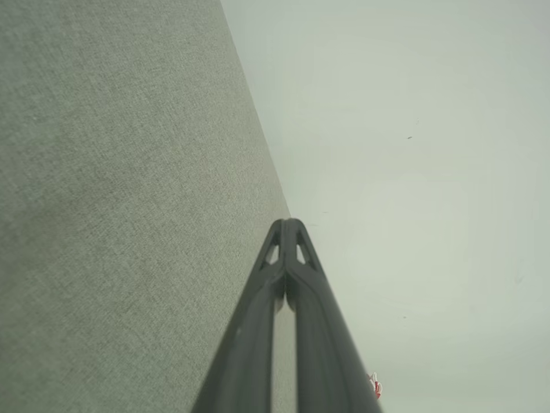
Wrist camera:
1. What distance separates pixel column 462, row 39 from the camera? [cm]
Close to 41.9cm.
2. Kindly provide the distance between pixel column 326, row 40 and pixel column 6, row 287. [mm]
approx 507mm
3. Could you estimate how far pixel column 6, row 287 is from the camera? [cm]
Around 9.7cm.
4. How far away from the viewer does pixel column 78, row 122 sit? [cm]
It's about 12.4cm away.
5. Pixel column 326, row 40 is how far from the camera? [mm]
About 459mm from the camera.
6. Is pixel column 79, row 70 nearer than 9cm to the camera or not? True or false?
false
